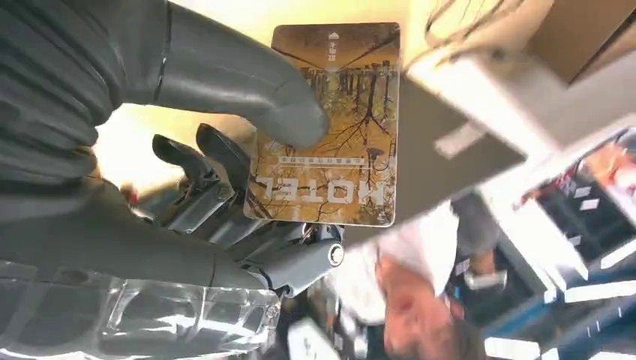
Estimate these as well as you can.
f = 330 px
Depth estimate for the point at x=418, y=16, please. Use metres. Roughly is fine.
I'd say 0.5 m.
Q: distance between the point at x=418, y=16 and the point at x=282, y=337? Use metres. Roughly is fine.
Roughly 1.9 m in a straight line.
What depth would a depth sensor at the camera report for the point at x=318, y=314? Use metres. Roughly is fine.
Approximately 2.0 m.
Estimate depth: the point at x=282, y=337. Use metres. Roughly is fine.
Approximately 1.9 m.
